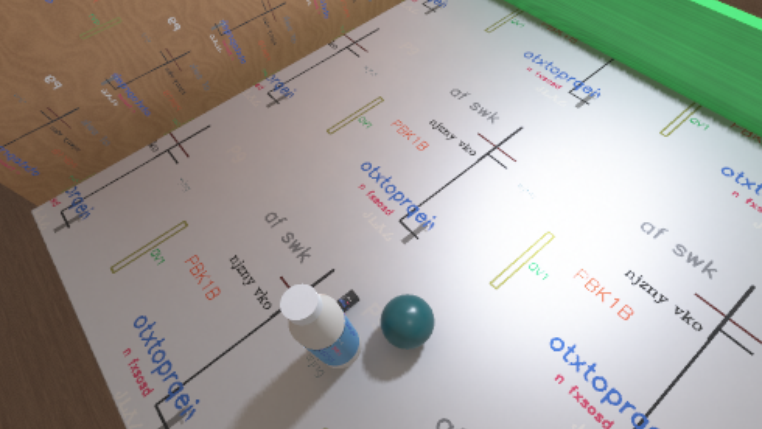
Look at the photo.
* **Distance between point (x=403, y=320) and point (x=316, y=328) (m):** 0.092
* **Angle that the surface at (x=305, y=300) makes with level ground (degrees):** 0
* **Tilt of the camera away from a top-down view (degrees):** 34
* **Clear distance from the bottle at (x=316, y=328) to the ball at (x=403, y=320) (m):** 0.026
